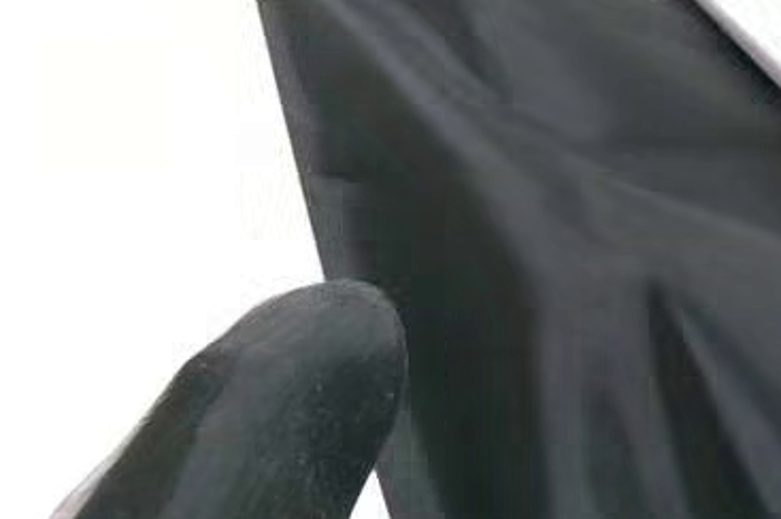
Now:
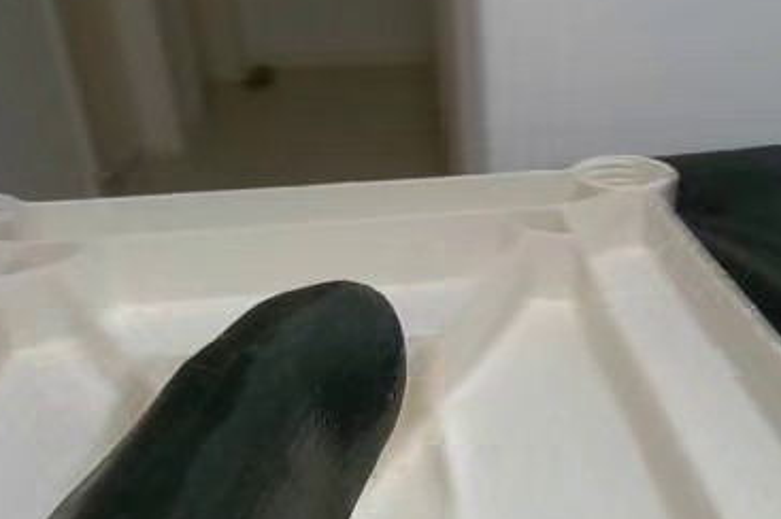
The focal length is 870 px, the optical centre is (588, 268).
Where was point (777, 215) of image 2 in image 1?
out of view
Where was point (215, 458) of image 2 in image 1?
on the gripper
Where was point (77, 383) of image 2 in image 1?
out of view
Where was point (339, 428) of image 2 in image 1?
on the gripper
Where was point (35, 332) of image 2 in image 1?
out of view
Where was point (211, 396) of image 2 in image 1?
on the gripper
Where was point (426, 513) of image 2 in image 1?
out of view
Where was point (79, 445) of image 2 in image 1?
out of view
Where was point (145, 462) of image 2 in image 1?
on the gripper
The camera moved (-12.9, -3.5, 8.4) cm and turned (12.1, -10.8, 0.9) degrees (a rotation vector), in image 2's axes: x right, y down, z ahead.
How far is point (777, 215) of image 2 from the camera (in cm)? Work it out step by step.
In image 1: out of view, so can't triangulate
Depth ~ 49.0 cm
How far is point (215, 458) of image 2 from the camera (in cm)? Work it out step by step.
In image 1: it moves with the camera, so can't triangulate
Depth ~ 6.3 cm
